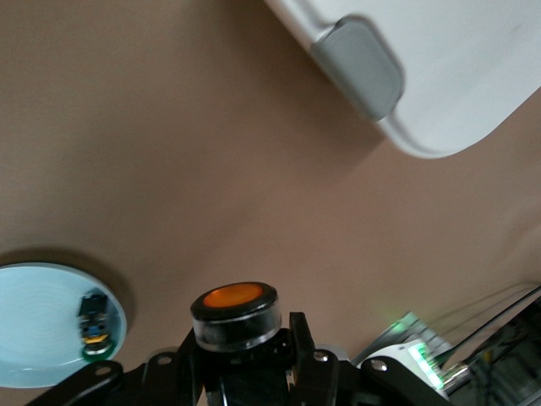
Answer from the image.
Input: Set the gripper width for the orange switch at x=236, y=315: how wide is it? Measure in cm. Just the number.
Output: 3.4
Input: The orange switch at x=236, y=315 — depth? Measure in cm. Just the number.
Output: 12.1
